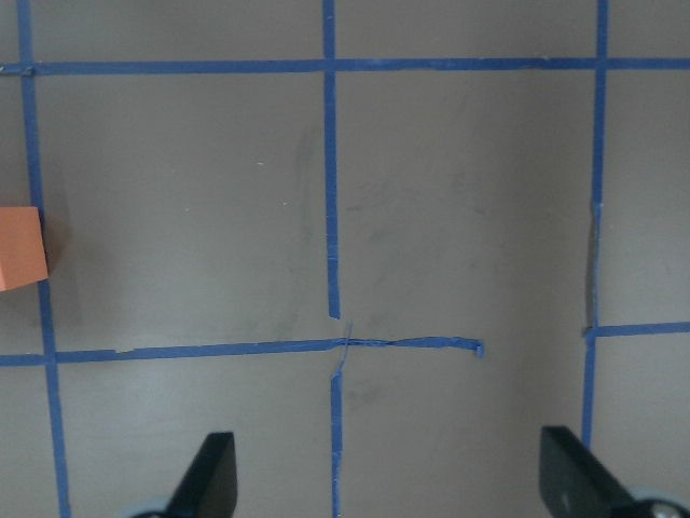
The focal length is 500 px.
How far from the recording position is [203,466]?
4.88 inches

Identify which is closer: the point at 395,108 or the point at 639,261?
the point at 395,108

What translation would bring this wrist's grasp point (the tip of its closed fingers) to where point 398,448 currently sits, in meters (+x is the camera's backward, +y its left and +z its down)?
(-0.299, -0.036, 0.114)

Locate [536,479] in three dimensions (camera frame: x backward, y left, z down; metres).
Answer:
(-0.474, -0.180, 0.208)

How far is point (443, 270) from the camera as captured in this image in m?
0.44

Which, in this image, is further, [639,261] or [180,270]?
[639,261]

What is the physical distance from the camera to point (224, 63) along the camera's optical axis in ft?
1.33

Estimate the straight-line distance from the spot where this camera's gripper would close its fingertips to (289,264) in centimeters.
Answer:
28.3

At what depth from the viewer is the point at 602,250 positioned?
450mm

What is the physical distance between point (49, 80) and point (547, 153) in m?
0.42

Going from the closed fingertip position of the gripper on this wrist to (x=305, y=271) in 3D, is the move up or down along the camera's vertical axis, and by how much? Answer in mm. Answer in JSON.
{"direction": "up", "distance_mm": 49}

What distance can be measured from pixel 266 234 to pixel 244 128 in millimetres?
89

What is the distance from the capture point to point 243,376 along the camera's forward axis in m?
0.44

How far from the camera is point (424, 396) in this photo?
1.494 ft

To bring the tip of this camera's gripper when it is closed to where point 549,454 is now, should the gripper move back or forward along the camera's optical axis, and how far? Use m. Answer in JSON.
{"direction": "back", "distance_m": 0.022}

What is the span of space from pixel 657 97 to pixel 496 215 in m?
0.17

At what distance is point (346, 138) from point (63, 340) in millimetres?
296

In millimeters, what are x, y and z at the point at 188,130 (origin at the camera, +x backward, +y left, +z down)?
(-411, 130, -107)

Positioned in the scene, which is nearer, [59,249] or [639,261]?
[59,249]

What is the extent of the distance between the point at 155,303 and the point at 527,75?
1.221 ft

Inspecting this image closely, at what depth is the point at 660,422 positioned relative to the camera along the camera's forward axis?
18.76 inches

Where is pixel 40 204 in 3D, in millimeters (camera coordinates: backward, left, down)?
(-410, 252, -46)

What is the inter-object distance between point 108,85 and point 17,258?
152 mm

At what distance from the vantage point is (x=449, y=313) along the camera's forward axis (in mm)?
447

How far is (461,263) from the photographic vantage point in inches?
17.41
